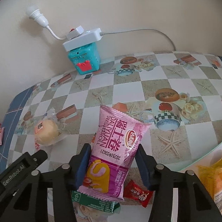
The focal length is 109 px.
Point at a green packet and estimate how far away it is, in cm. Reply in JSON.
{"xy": [95, 202], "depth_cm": 11.0}
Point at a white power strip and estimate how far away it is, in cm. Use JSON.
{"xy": [83, 40], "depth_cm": 22.9}
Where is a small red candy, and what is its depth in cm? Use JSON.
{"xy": [138, 193], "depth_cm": 11.4}
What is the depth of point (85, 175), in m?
0.092
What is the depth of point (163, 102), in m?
0.192
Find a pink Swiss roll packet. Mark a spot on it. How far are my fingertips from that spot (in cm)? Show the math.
Where the fingertips would meet: at (112, 147), depth ~ 12.9 cm
Pink Swiss roll packet: at (116, 151), depth ~ 9.9 cm
Ahead = object depth - fingertip depth = 9.9 - 12.9 = -3.0 cm
Right of the fingertips ~ 0.3 cm
Down from the fingertips ~ -0.4 cm
Straight-line distance = sqrt(ahead**2 + right**2 + down**2) = sqrt((-3.0)**2 + 0.3**2 + (-0.4)**2) = 3.0 cm
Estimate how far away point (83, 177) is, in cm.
8.3
